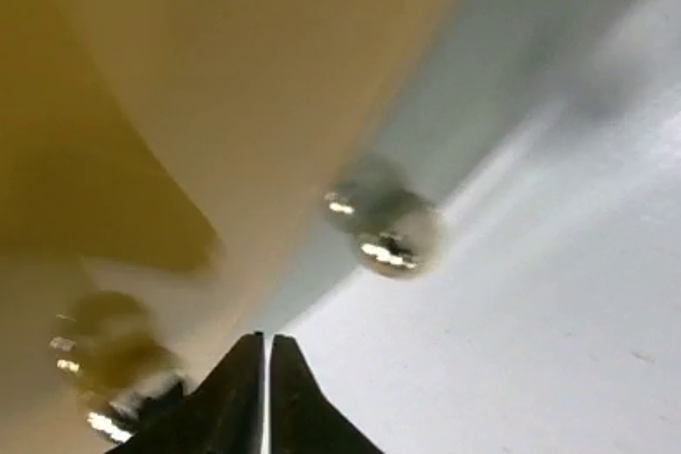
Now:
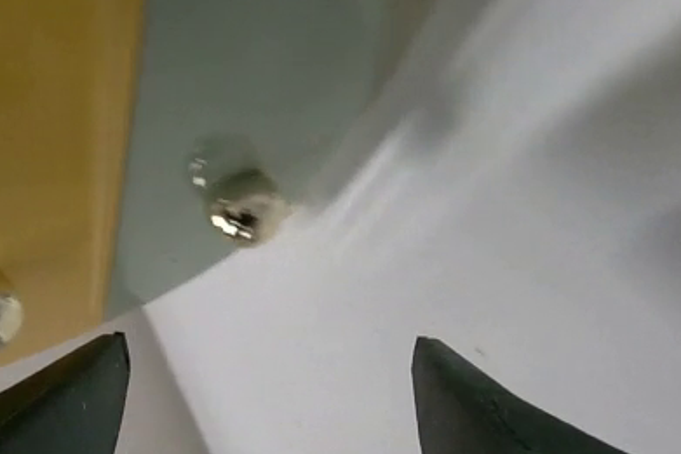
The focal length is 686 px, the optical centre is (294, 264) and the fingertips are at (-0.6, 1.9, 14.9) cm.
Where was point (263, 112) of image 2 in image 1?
[462, 111]
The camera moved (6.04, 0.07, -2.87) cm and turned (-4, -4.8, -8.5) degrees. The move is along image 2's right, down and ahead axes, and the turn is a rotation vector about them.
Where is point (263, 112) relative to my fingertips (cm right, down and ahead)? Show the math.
Same point in image 1: (462, 111)
Lens distortion: small
Corrected for the turn = (462, 111) rotated by (4, 4.8, 8.5) degrees = (553, 88)
Parallax in x = 553 − 263 = 290 px
Pixels from centre = 553 − 294 = 259 px
Depth = (focal length × move right − pixels from centre × move ahead) ÷ parallax = (686 × 6.04 − 259 × (-2.87)) ÷ 290 = (4143.44 − (-743.33)) ÷ 290 = 4886.77 ÷ 290 = 16.9 cm
Right of the camera = (x − centre x) × depth ÷ focal length = (263 − 294) × 16.9 ÷ 686 = -0.8 cm
Down from the camera = (y − centre y) × depth ÷ focal length = (112 − 264) × 16.9 ÷ 686 = -3.7 cm
From the fingertips = (right, down, depth) − fingertips = (-0.8, -3.7, 16.9) − (-0.6, 1.9, 14.9) = (-0.2, -5.6, 2.0) cm
Between the fingers? no
